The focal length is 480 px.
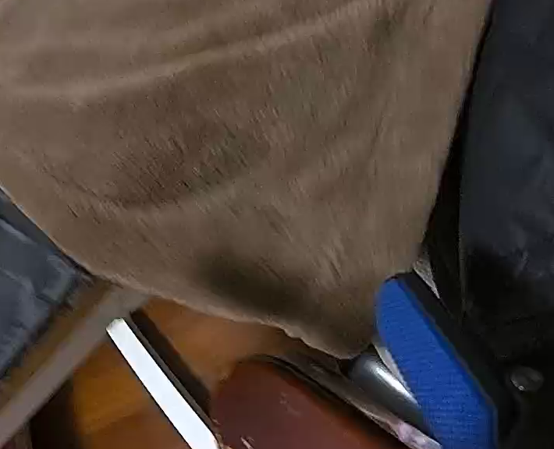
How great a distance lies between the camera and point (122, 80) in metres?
0.204

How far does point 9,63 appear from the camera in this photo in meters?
0.297

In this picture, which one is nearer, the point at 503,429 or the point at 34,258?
the point at 503,429

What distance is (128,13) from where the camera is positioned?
241 mm

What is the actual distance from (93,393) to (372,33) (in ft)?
3.338

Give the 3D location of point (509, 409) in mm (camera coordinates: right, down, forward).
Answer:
(41, 33, 72)

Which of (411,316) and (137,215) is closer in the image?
(411,316)

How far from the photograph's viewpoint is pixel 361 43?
165mm

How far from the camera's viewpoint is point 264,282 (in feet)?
0.533

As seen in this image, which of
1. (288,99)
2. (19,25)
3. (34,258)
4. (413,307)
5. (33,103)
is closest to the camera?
(413,307)

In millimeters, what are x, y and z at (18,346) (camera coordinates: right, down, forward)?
(-102, 54, 173)

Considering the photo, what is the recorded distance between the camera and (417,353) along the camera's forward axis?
101 mm

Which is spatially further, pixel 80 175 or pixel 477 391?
pixel 80 175

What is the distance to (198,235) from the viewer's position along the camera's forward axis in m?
0.170

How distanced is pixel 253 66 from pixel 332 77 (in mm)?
31

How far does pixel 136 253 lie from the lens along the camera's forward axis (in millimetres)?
175

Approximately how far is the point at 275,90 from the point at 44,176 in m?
0.113

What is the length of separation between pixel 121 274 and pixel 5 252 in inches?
3.03

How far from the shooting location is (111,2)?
0.259 m

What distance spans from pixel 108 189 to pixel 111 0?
0.152 m

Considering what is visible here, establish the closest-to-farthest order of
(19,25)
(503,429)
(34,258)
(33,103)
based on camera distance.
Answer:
(503,429)
(34,258)
(33,103)
(19,25)

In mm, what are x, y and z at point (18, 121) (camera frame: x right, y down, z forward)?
(-145, -55, 237)

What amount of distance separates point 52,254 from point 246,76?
0.112 m
